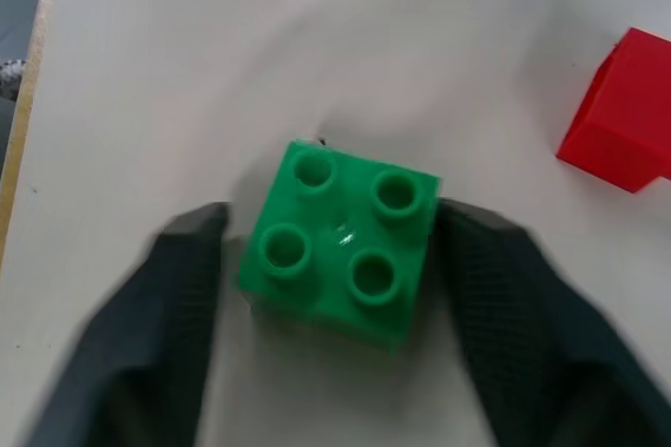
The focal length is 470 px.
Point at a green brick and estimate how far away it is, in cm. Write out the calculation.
Pixel: (336, 248)
Edges: (260, 218), (422, 264)
Apparent span = √((422 − 260)² + (264 − 218)²) = 168 px
Actual span ≈ 3.2 cm
Depth = focal length × actual span ÷ apparent span = 470 × 3.2 ÷ 168 = 9.0 cm
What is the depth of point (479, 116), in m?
0.122
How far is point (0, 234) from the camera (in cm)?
11.1
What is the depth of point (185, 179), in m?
0.117
